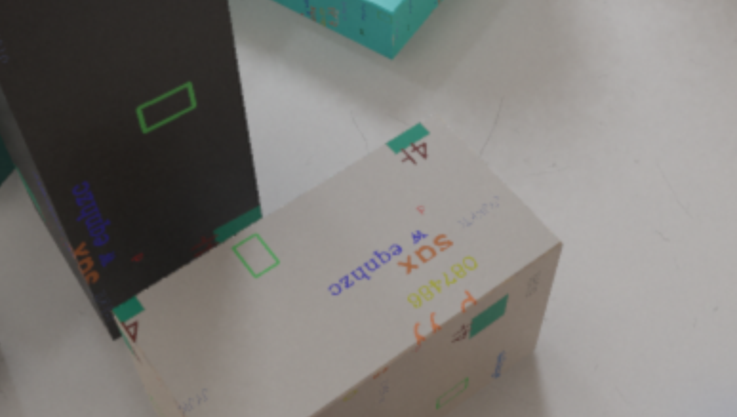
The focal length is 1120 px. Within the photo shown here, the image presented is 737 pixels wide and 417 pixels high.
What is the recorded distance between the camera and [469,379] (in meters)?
0.39

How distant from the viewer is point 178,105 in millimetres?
337

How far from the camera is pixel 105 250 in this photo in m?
0.37

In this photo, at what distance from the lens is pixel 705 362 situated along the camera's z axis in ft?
1.35

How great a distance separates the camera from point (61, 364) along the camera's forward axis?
41.3 cm
